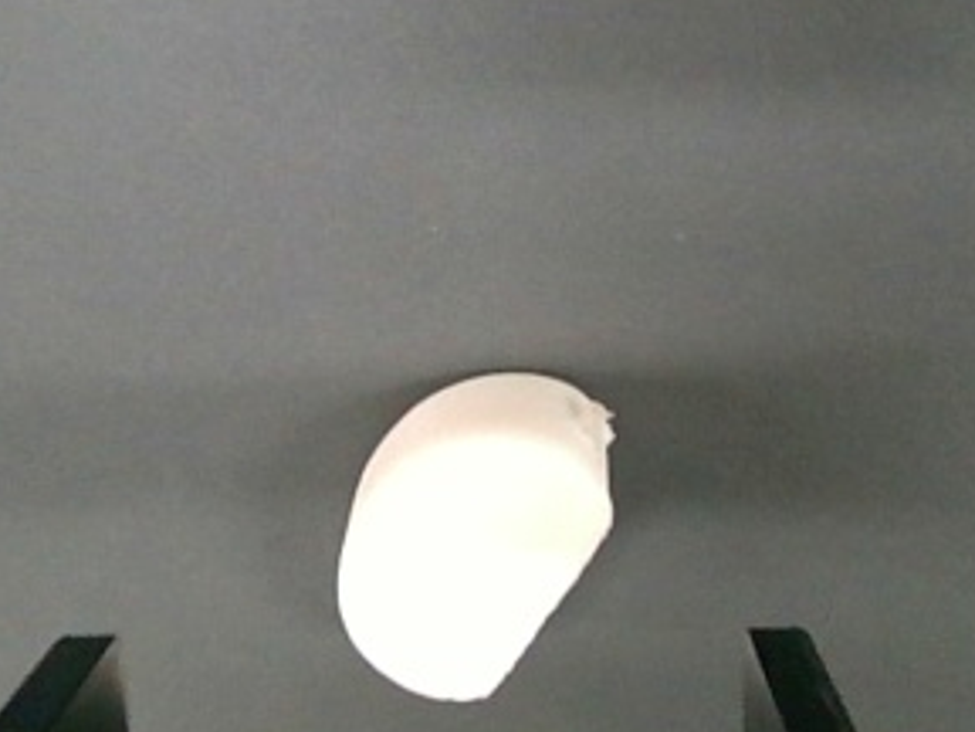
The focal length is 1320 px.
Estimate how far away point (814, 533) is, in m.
0.284
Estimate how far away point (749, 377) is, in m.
0.272
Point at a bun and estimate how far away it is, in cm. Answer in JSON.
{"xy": [479, 533], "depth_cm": 24.8}
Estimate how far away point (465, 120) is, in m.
0.254
